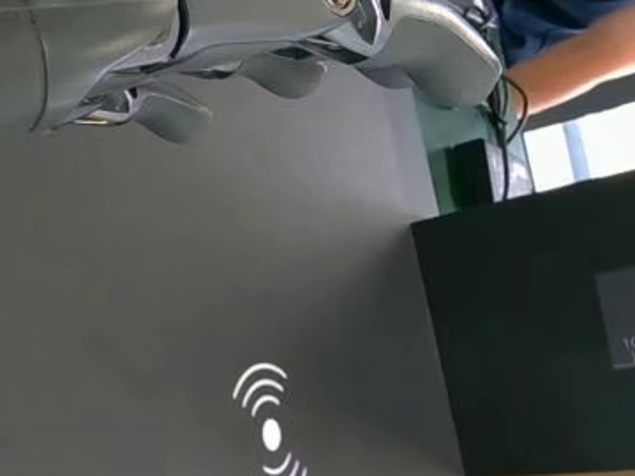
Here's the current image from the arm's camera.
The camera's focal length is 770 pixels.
the surface at (193, 446) distance from lens: 25.0 cm
the surface at (150, 416) distance from viewpoint: 23.6 cm
additional distance the surface at (224, 464) beyond the surface at (2, 214): 5.5 cm
camera-to-surface at (180, 464) distance: 24.2 cm
more distant of the surface at (159, 260) / the surface at (498, 304): The surface at (498, 304)
